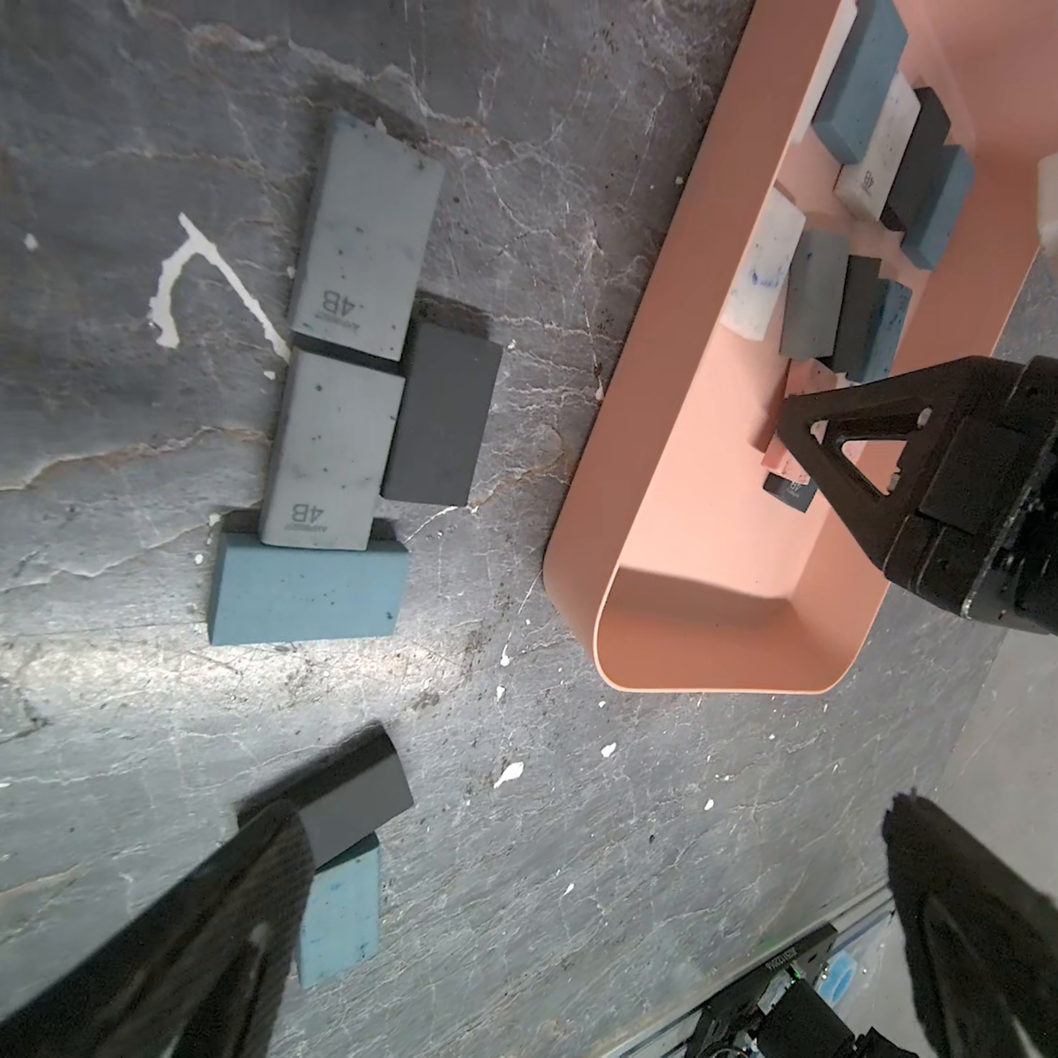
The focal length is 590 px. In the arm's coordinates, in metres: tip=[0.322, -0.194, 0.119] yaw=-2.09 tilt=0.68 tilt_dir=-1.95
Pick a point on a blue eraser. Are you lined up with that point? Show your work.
Blue eraser: pixel (344, 918)
Spot straight below the gripper: (388, 597)
Error right in the picture: about -0.026 m
Error up in the picture: about -0.104 m
Picture right, in the arm's axes = (cos(yaw), sin(yaw)) = (cos(-2.09), sin(-2.09)) = (-0.496, -0.868)
Picture up, in the arm's axes = (-sin(yaw), cos(yaw)) = (0.868, -0.496)
Move = error right * picture right + error up * picture up = -0.026 * (-0.496, -0.868) + (-0.104) * (0.868, -0.496) = (-0.077, 0.074) m
Target = tip + move = (0.322, -0.194) + (-0.077, 0.074) = (0.245, -0.120) m
Distance to move = sqrt((-0.077)^2 + 0.074^2) = 0.107 m
Lined up (within 0.02 m)? 0.107 >= 0.02, so no
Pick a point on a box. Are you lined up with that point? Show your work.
Box: pixel (634, 437)
Spot straight below the gripper: (388, 597)
Error right in the picture: about 0.071 m
Error up in the picture: about 0.035 m
Picture right, in the arm's axes = (cos(yaw), sin(yaw)) = (cos(-2.09), sin(-2.09)) = (-0.496, -0.868)
Picture up, in the arm's axes = (-sin(yaw), cos(yaw)) = (0.868, -0.496)
Move = error right * picture right + error up * picture up = 0.071 * (-0.496, -0.868) + 0.035 * (0.868, -0.496) = (-0.005, -0.079) m
Target = tip + move = (0.322, -0.194) + (-0.005, -0.079) = (0.317, -0.273) m
Distance to move = sqrt((-0.005)^2 + (-0.079)^2) = 0.079 m
Lined up (within 0.02 m)? 0.079 >= 0.02, so no
